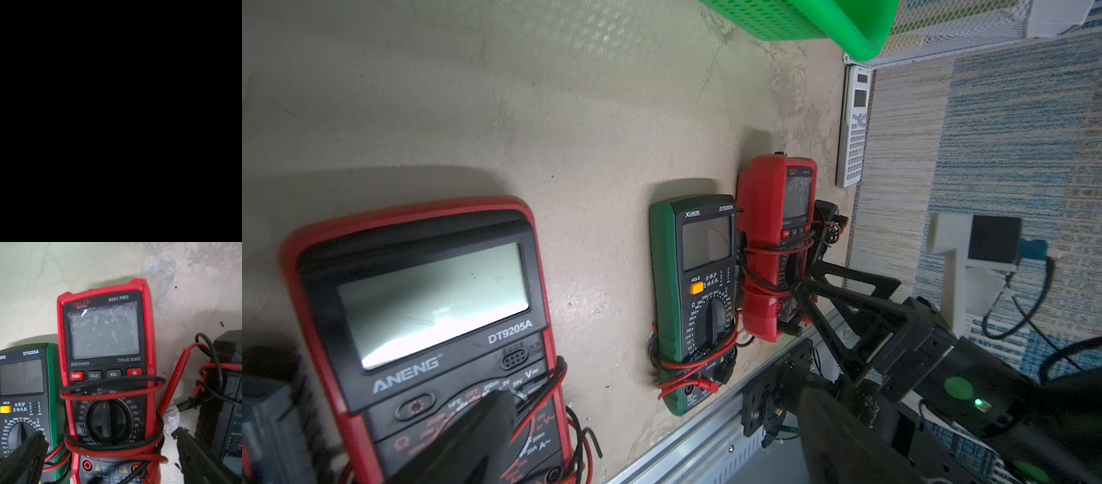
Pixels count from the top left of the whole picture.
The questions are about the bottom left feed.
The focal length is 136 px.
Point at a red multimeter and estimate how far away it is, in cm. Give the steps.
Pixel: (105, 332)
Opposite edges: (65, 387), (158, 377)
Size in the image = sqrt((158 - 65)^2 + (387 - 377)^2) = 94 px
Actual size ≈ 7.6 cm
Distance from the camera = focal length * actual size / size in the image = 136 * 7.6 / 94 = 11.0 cm
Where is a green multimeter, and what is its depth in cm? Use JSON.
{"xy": [21, 378], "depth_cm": 15.5}
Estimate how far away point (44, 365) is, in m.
0.15
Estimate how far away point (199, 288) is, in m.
0.14
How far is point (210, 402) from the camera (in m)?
0.11
